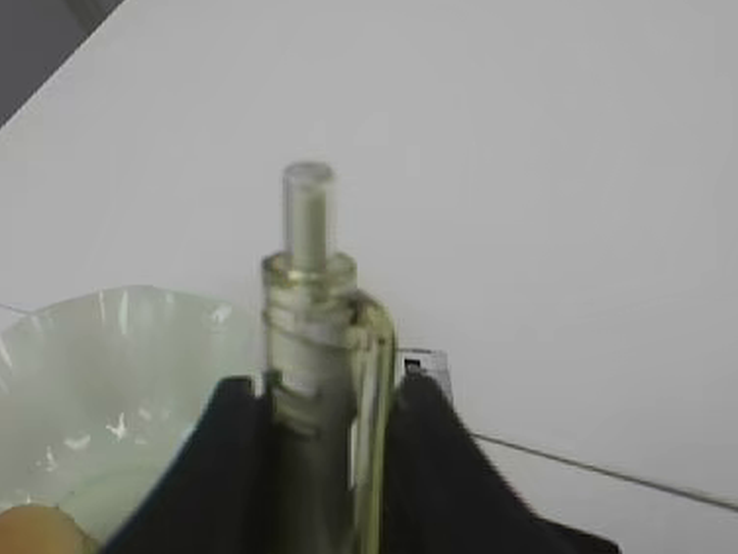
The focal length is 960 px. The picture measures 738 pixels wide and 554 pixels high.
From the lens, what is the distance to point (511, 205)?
47.6 cm

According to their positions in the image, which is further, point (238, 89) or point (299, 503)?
point (238, 89)

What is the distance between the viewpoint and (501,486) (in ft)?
0.306

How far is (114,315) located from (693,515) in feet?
0.868

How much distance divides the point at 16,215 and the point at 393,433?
61.3 cm

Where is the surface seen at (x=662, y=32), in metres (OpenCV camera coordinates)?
(0.159, -0.133, 0.523)

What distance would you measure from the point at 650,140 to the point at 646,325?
11.4 centimetres

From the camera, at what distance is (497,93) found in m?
0.542

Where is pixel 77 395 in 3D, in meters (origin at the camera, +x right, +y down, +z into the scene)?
(-0.140, 0.057, 0.463)

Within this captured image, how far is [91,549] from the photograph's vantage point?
0.354 m

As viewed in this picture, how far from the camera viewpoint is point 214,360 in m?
0.426

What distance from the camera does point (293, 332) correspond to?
10.6 cm

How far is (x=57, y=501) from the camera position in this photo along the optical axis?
45.2cm

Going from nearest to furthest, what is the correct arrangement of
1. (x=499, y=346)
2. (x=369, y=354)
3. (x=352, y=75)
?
(x=369, y=354) → (x=499, y=346) → (x=352, y=75)

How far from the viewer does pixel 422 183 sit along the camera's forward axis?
1.688 ft

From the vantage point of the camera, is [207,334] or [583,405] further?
[207,334]

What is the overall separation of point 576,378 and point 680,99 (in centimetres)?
17.1

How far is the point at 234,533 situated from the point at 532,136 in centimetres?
44.3

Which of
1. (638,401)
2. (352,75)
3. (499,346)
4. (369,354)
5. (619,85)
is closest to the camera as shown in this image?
(369,354)

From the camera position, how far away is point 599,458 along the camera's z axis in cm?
36.6

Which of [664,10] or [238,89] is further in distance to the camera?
[238,89]

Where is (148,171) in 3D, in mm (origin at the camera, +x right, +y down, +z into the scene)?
(-147, -70, 632)

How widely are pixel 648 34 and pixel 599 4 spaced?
0.048 m
